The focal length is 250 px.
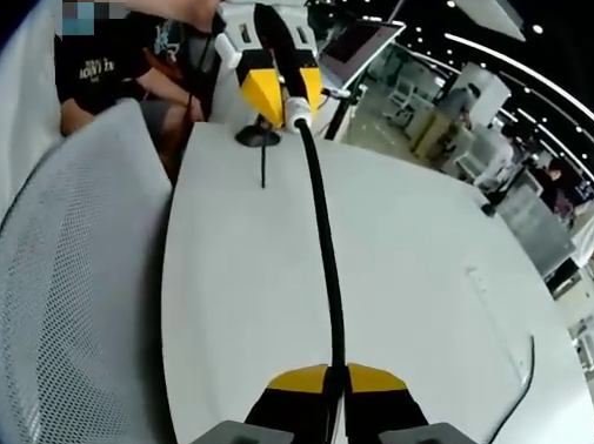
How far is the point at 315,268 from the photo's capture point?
339 millimetres

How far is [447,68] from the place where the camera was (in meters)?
4.05

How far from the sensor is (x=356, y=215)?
45.7 cm

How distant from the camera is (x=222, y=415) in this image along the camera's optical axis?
173 millimetres

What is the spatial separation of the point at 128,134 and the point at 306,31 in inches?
9.32

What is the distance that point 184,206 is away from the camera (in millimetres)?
346

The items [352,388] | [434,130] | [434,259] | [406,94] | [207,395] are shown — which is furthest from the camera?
[406,94]

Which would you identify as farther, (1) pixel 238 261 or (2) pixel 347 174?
(2) pixel 347 174

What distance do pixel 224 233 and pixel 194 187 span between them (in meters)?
0.11

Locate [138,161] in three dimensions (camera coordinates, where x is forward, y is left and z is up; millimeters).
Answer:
(276, 213, 84)

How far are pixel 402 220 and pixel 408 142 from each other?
361.0cm

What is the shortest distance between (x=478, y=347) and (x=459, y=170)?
2.91m

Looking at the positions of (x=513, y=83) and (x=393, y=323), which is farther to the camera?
(x=513, y=83)

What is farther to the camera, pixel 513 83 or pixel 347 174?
pixel 513 83

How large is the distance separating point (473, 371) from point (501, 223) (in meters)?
0.82

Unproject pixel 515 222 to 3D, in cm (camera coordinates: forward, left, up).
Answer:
(81.4, -99.2, 2.4)

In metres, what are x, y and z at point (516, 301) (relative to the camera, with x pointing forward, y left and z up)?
(0.445, -0.584, -0.202)

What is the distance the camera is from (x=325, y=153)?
601 millimetres

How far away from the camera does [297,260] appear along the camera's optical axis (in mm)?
338

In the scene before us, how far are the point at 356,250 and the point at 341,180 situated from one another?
7.77 inches

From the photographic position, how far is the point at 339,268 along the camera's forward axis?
0.35 meters

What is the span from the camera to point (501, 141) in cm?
198.7

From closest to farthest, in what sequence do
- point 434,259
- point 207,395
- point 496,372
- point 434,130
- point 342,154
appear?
1. point 207,395
2. point 496,372
3. point 434,259
4. point 342,154
5. point 434,130
